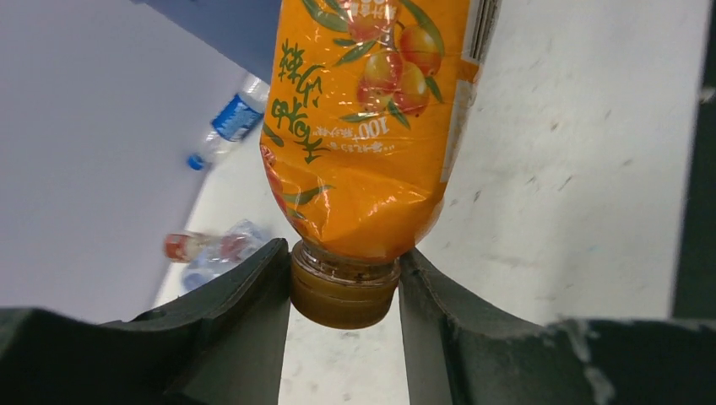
the blue label how wide
Around 7 centimetres.
Which sits further from the lens, the blue label or the gold cap?
The blue label.
How far off is the blue label located at 237,118 from the gold cap located at 341,287?
Around 58 centimetres.
